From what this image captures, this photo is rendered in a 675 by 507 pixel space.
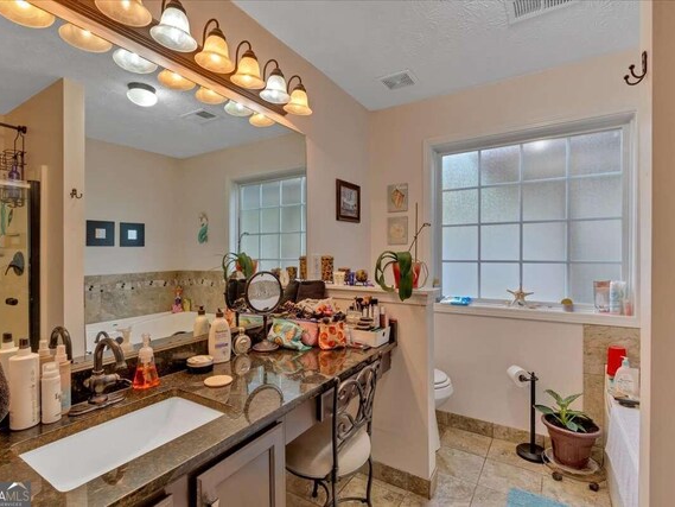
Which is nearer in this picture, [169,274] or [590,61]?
[169,274]

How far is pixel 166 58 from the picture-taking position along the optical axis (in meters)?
1.35

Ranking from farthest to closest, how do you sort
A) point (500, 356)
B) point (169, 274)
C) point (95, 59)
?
point (500, 356) > point (169, 274) > point (95, 59)

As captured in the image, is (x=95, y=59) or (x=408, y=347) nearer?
(x=95, y=59)

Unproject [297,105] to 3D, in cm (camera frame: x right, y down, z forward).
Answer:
(-24, -88, 194)

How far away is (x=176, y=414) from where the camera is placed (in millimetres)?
1107

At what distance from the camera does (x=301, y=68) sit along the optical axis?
2.13 meters

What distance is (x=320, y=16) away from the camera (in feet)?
5.74

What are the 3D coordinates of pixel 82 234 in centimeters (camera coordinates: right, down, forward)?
(-90, -7, 114)

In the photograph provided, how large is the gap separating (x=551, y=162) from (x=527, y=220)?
447 mm

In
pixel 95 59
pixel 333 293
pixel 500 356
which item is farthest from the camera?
pixel 500 356

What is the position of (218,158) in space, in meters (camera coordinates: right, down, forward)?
(-0.61, -0.48, 1.65)

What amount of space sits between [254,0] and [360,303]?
5.45ft

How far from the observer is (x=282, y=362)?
1471 mm

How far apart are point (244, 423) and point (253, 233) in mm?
1125

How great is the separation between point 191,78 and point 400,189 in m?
1.80

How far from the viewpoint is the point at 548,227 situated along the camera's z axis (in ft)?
7.90

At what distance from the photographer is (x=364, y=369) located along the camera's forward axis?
4.82 feet

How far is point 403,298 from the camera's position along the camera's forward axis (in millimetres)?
1739

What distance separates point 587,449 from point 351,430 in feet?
5.15

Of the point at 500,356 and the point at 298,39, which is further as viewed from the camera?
the point at 500,356

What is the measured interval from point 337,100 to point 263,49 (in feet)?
2.53

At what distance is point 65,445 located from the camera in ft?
2.88
